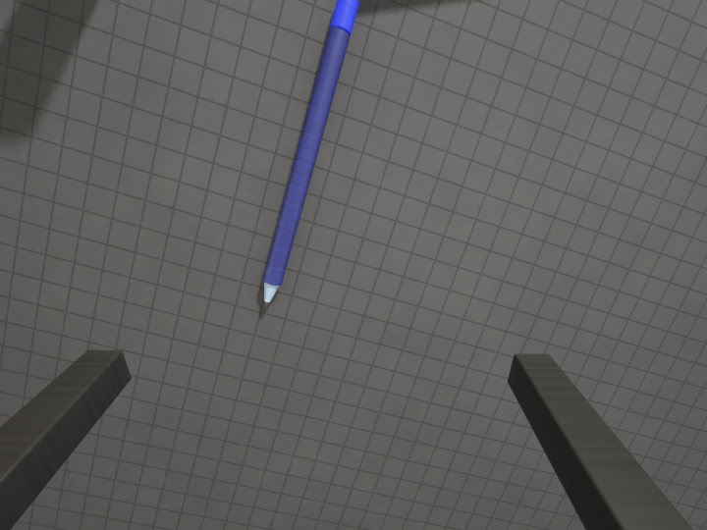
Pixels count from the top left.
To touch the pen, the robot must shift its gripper zero inches left, two inches up and four inches forward.
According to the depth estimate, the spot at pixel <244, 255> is seven inches from the camera.
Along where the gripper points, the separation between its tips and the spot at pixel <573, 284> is four inches.
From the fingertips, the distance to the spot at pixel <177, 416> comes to six inches.
